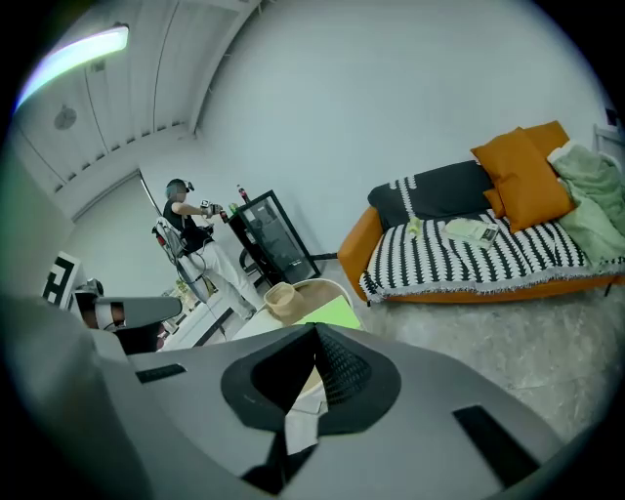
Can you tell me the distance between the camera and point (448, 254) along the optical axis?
527mm

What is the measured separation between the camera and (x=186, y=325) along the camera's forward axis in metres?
1.61

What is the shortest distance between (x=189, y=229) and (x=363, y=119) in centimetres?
157.5

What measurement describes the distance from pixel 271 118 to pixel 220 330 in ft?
8.95

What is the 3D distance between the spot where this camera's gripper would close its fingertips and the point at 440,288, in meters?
0.66

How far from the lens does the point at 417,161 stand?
77.7 cm

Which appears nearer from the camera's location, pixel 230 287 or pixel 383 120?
pixel 383 120

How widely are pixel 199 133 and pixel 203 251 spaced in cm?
211.1

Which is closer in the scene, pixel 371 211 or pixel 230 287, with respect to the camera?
pixel 371 211

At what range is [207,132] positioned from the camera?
1556 mm

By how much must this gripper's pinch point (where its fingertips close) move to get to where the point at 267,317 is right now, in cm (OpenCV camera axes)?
(-21.2, 24.3, 50.3)

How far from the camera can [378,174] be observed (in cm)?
97.5

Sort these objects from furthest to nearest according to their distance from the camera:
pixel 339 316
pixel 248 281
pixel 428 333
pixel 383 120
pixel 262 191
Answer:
pixel 262 191 > pixel 248 281 > pixel 383 120 > pixel 428 333 > pixel 339 316

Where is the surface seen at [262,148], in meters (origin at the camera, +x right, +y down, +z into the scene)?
(-0.576, -1.096, 1.344)

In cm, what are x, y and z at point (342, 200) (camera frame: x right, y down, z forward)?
(23.3, -45.5, 127.3)

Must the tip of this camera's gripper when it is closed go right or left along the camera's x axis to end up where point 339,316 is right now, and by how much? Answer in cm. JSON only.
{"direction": "right", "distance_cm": 8.6}

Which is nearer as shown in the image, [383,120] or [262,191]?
[383,120]

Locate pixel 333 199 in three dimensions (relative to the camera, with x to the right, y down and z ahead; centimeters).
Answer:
(15.9, -47.7, 131.4)

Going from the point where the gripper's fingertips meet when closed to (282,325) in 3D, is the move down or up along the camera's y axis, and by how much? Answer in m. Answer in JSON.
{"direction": "down", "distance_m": 0.247}

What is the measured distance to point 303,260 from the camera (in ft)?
5.21

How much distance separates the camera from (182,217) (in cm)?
95.8

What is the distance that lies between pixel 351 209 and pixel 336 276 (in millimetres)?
696

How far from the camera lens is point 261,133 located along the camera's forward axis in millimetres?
1229

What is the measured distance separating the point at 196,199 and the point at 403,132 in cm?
252.8

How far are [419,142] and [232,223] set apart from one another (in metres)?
1.77

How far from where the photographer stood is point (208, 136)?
5.236 feet

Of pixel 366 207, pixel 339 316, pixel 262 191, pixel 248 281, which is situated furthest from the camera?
pixel 262 191
